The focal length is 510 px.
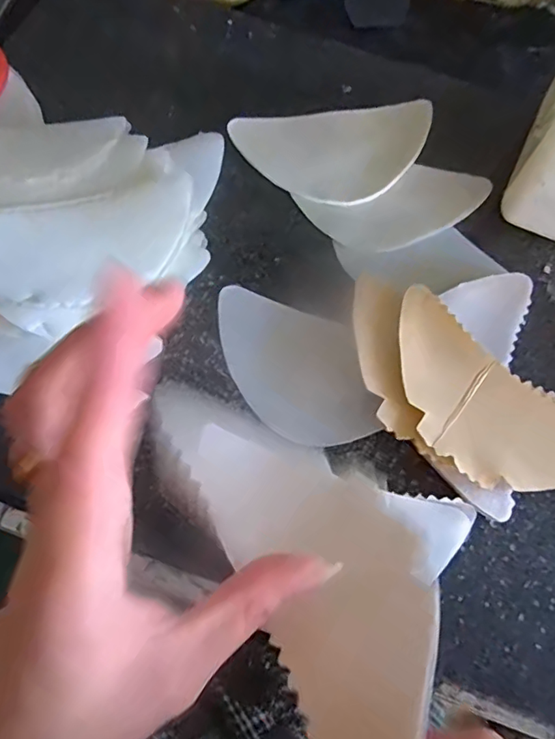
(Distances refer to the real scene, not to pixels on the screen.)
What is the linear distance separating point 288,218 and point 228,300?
73mm

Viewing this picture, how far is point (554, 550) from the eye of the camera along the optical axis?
0.273 meters

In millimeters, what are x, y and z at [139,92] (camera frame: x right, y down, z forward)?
(-104, -210, 386)

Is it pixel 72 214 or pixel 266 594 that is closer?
pixel 266 594

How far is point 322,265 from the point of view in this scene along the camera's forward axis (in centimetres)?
32.9

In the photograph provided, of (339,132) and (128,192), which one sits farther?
(339,132)

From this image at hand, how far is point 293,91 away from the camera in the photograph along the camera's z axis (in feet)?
1.277

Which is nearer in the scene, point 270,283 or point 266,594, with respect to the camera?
point 266,594

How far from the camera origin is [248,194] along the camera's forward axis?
0.348 m

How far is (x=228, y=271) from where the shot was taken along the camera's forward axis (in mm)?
328

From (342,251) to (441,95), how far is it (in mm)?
186

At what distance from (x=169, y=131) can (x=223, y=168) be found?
0.050 meters

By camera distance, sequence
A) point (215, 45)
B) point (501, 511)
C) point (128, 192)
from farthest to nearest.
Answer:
point (215, 45)
point (128, 192)
point (501, 511)

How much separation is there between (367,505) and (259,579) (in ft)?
0.206

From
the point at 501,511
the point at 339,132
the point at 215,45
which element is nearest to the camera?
the point at 501,511

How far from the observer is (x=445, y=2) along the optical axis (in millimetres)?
470

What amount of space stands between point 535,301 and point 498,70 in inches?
9.45

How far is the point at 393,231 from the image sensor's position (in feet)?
1.105

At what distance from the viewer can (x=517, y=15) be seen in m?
0.465

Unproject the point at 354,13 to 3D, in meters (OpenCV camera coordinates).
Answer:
(0.067, -0.314, 0.448)

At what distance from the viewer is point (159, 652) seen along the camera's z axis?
0.144m

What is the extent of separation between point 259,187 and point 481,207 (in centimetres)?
15.4

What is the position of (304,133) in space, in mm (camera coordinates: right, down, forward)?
(19, -170, 366)
